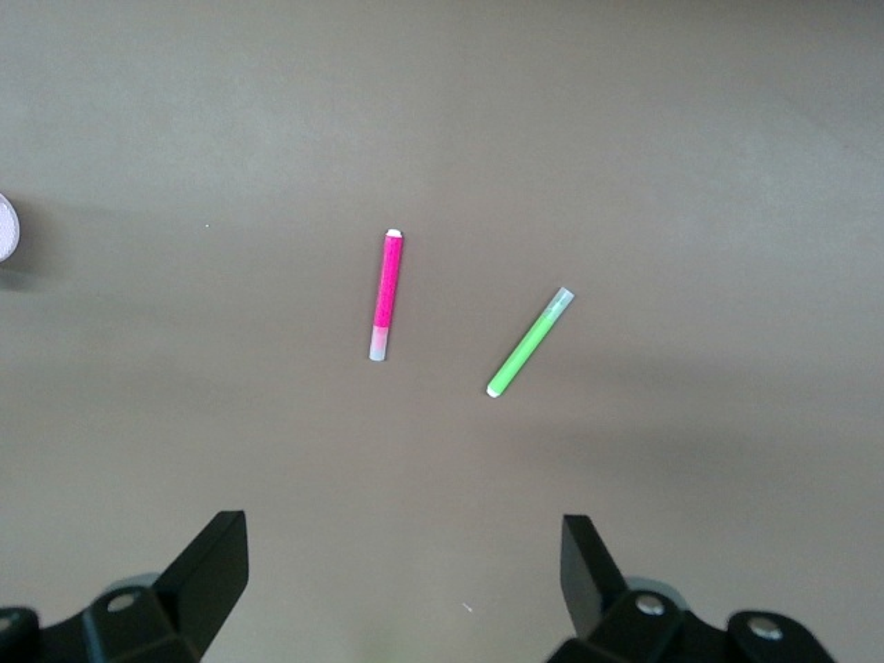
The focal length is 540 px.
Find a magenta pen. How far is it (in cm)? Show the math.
Pixel: (387, 296)
Endpoints: (377, 361), (395, 230)
Size in the image = sqrt((395 - 377)^2 + (361 - 230)^2) = 132 px
True size ≈ 13.5 cm
Distance from the camera = focal length * true size / size in the image = 540 * 13.5 / 132 = 55.2 cm
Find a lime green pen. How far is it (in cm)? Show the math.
Pixel: (529, 344)
Endpoints: (489, 396), (569, 290)
Size in the image = sqrt((569 - 489)^2 + (396 - 290)^2) = 133 px
True size ≈ 13.6 cm
Distance from the camera = focal length * true size / size in the image = 540 * 13.6 / 133 = 55.2 cm
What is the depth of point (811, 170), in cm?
50.9
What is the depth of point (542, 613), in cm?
62.5
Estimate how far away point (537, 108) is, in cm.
50.3
